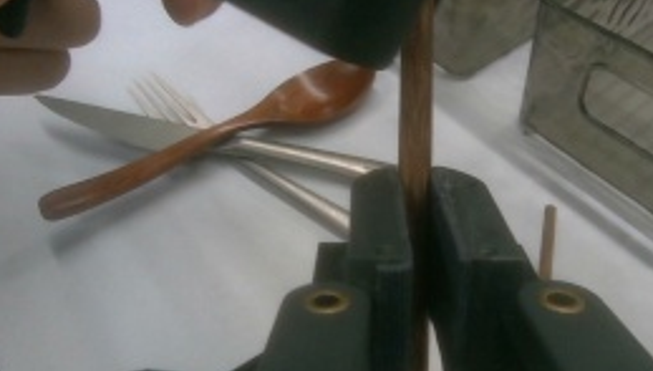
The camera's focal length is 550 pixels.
Input: what depth is pixel (240, 198) at
Tell me briefly.
Output: The distance between the lens and pixel (240, 198) is 0.277 m.
Input: what depth is pixel (649, 314) at
Tell me briefly.
Output: The distance between the lens and pixel (649, 314) is 0.212 m.
Input: what depth is pixel (457, 107) at
Tell me briefly.
Output: The distance between the lens and pixel (457, 107) is 0.297 m.
Input: what depth is pixel (384, 205) at
Tell me briefly.
Output: The distance between the lens and pixel (384, 205) is 0.081 m.
